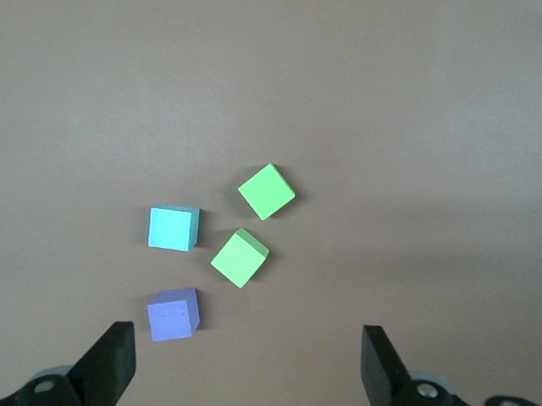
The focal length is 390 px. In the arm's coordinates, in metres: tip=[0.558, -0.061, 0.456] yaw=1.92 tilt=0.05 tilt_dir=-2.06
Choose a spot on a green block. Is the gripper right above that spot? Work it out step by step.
Green block: at (266, 190)
Going straight down, the gripper lands at: (276, 222)
Error right in the image ≈ -0.012 m
Error up in the image ≈ 0.053 m
Image right, in the arm's axes = (cos(yaw), sin(yaw)) = (cos(1.92), sin(1.92)) = (-0.342, 0.940)
Image up, in the arm's axes = (-sin(yaw), cos(yaw)) = (-0.940, -0.342)
Move = error right · image right + error up · image up = -0.012 · (-0.342, 0.940) + 0.053 · (-0.940, -0.342) = (-0.046, -0.029) m
New position = tip + move = (0.558, -0.061) + (-0.046, -0.029) = (0.512, -0.090) m
Length of the move = √((-0.046)² + (-0.029)²) = 0.054 m
Lined up (within 0.02 m)? 0.054 ≥ 0.02, so no
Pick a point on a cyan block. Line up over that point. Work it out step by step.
Cyan block: at (173, 230)
Going straight down, the gripper lands at: (276, 222)
Error right in the image ≈ -0.149 m
Error up in the image ≈ -0.004 m
Image right, in the arm's axes = (cos(yaw), sin(yaw)) = (cos(1.92), sin(1.92)) = (-0.342, 0.940)
Image up, in the arm's axes = (-sin(yaw), cos(yaw)) = (-0.940, -0.342)
Move = error right · image right + error up · image up = -0.149 · (-0.342, 0.940) + (-0.004) · (-0.940, -0.342) = (0.055, -0.139) m
New position = tip + move = (0.558, -0.061) + (0.055, -0.139) = (0.613, -0.200) m
Length of the move = √(0.055² + (-0.139)²) = 0.149 m
Lined up before moving (within 0.02 m)? 0.149 ≥ 0.02, so no
